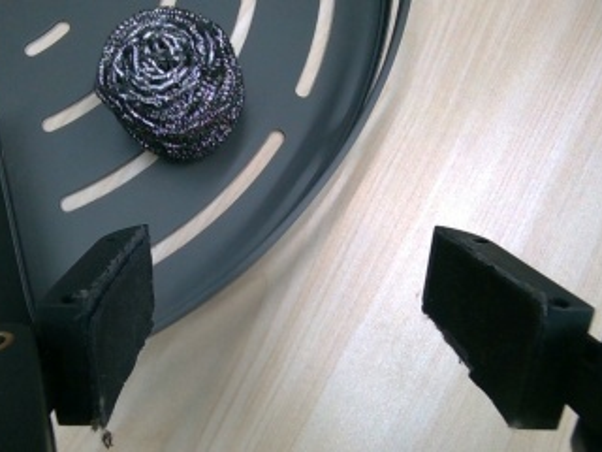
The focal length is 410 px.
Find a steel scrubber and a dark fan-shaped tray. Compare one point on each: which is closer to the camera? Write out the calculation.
Steel scrubber: pixel (170, 80), depth ≈ 15.7 cm
Dark fan-shaped tray: pixel (89, 142), depth ≈ 19.5 cm
Depths: 15.7 < 19.5
Answer: steel scrubber
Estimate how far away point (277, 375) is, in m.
0.180
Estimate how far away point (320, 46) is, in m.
0.207
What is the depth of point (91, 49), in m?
0.203
